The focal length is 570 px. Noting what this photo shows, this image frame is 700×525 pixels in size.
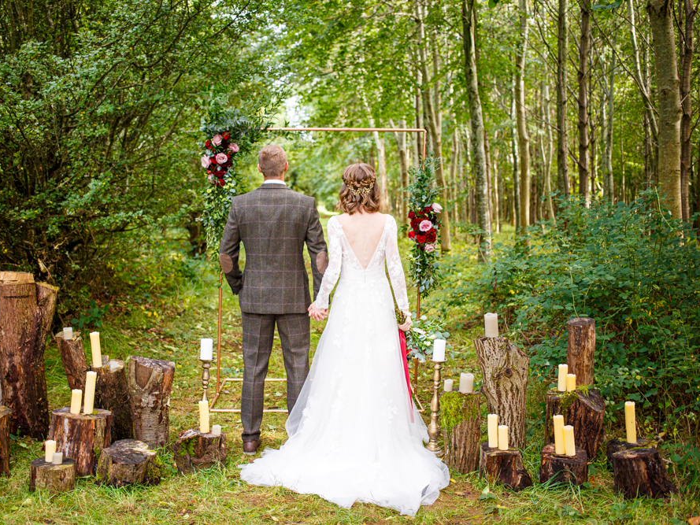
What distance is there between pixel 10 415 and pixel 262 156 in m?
2.78

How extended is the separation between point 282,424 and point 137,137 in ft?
13.0

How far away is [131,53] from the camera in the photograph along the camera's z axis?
590 cm

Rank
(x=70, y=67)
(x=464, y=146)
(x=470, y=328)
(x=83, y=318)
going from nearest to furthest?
(x=70, y=67) < (x=83, y=318) < (x=470, y=328) < (x=464, y=146)

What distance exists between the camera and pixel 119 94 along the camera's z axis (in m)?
6.22

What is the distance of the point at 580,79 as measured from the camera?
345 inches

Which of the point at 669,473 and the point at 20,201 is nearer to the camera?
the point at 669,473

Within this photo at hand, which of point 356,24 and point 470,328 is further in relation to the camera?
point 356,24

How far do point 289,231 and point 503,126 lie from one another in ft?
59.5

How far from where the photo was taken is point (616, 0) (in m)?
4.83

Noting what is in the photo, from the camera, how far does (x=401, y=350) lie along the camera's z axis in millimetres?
4616

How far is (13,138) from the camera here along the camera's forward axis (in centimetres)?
519

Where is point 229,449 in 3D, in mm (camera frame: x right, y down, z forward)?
(-977, 1513, 4621)

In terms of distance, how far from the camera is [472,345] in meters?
7.23

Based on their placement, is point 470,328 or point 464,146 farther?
point 464,146

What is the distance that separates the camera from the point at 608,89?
15327mm

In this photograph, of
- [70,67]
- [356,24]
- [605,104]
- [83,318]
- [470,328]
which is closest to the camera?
[70,67]

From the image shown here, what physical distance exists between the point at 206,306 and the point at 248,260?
5211 mm

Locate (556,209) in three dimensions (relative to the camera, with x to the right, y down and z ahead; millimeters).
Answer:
(6843, -1751, 19259)

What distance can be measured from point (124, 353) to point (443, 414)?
4071 mm

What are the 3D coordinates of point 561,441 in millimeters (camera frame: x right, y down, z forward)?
(1389, 1179, 3809)

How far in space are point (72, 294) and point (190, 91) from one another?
9.04ft

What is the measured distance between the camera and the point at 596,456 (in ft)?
13.7
